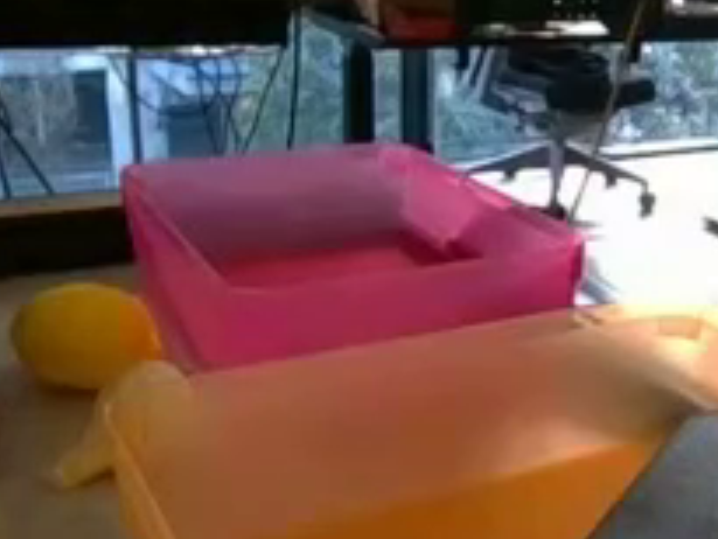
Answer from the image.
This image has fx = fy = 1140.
Prompt: Can you tell if the spot at (141, 474) is closer to the camera than the spot at (33, 537)? Yes or no?
Response: Yes

Prompt: Range to the spot at (351, 537)?
Response: 0.442 m

Prompt: Quick one: depth of the spot at (422, 8)?
Response: 2.530 m

